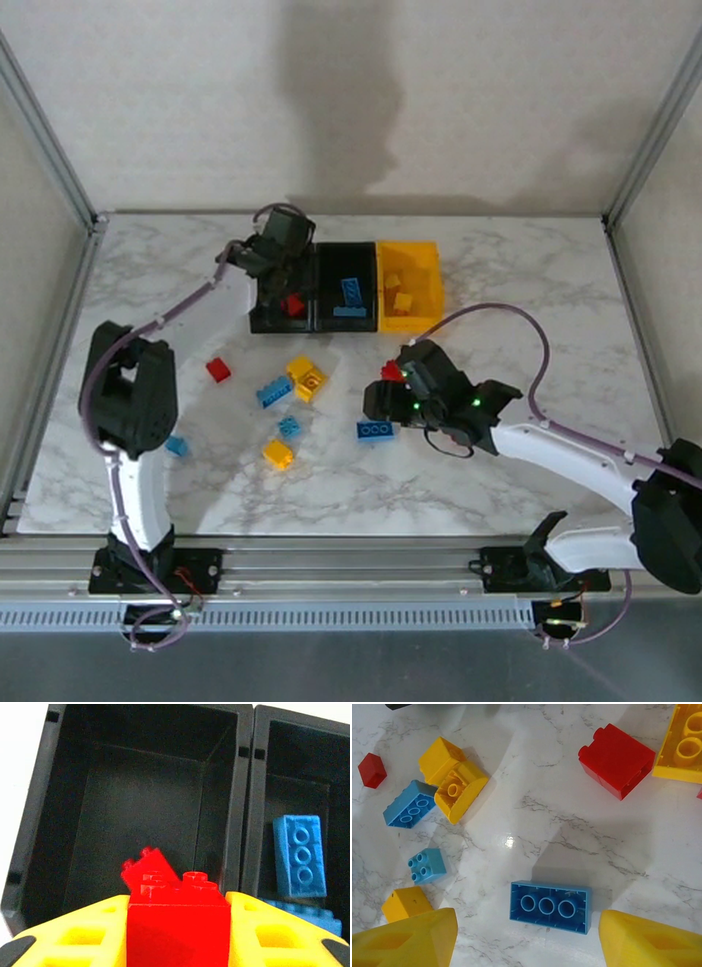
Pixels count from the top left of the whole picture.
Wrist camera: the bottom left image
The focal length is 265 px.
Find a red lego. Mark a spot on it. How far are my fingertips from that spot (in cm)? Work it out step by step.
Where the fingertips would meet: pixel (177, 909), depth ≈ 9.5 cm
Red lego: pixel (176, 943), depth ≈ 7.2 cm
Forward = object depth - fingertip depth = 7.2 - 9.5 = -2.3 cm
Right of the fingertips ≈ -0.1 cm
Down from the fingertips ≈ 0.2 cm
Distance = √(forward² + right² + down²) = √((-2.3)² + (-0.1)² + 0.2²) = 2.3 cm
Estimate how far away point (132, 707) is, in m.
0.170
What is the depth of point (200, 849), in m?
0.206
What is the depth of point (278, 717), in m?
0.166
